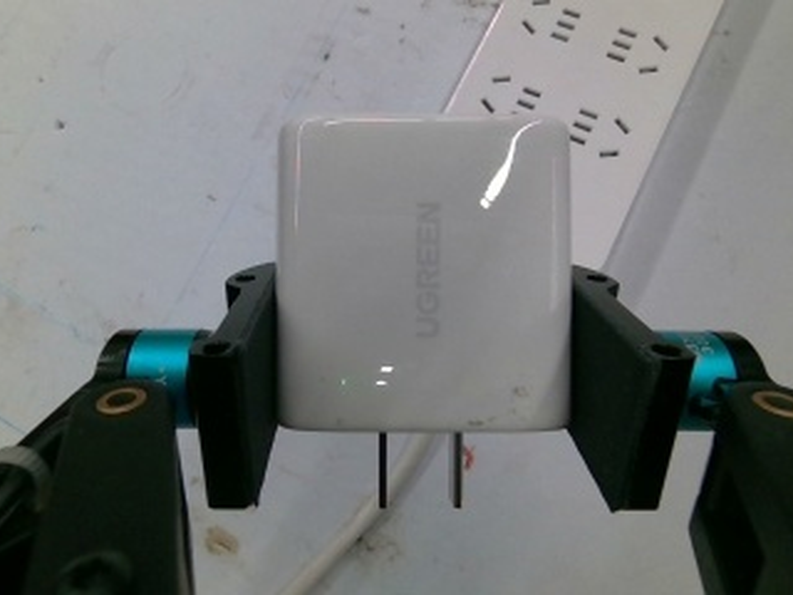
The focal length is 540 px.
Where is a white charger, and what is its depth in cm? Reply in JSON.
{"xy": [422, 266], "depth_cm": 7.4}
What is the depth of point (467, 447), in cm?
23.1
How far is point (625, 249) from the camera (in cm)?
23.9
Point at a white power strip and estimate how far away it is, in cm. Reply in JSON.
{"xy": [581, 60], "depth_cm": 22.9}
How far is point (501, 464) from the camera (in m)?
0.23
